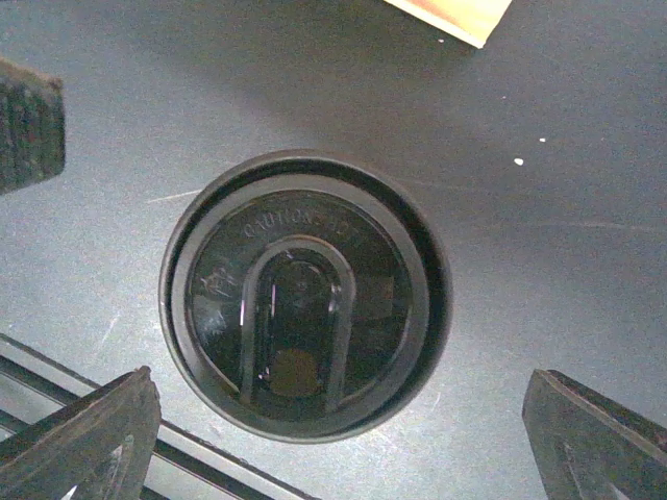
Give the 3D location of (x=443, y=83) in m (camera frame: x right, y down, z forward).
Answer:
(0.064, -0.093, 0.226)

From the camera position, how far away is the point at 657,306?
22.2cm

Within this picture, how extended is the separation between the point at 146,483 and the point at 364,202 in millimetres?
232

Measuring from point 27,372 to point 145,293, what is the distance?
0.289ft

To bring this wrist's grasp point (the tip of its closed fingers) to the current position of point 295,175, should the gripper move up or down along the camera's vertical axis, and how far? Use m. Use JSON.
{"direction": "up", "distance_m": 0.054}

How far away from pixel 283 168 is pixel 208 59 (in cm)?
15.1

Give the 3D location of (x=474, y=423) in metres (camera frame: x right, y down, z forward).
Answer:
(0.082, 0.097, 0.229)

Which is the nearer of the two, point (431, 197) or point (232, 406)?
point (232, 406)

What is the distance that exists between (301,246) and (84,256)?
0.621ft

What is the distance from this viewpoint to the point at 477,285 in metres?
0.228

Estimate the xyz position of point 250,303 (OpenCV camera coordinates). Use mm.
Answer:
(-21, 14, 110)

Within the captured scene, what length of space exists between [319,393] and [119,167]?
0.638 feet

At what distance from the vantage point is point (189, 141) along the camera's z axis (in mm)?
235

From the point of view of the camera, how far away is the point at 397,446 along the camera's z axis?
0.232 m

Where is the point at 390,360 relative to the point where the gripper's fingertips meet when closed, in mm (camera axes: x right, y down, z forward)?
(14, -4, 14)

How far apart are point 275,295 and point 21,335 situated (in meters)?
0.217

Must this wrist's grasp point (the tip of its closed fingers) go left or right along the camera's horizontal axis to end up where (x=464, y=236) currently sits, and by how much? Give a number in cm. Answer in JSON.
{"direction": "right", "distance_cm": 7.3}

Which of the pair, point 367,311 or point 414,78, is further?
point 414,78

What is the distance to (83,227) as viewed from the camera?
239 millimetres

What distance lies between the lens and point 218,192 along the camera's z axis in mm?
123

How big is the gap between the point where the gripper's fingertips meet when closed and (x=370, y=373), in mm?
17

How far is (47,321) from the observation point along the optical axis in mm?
241

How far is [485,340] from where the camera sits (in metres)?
0.228

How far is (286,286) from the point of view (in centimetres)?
11.3

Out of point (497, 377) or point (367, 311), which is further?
point (497, 377)
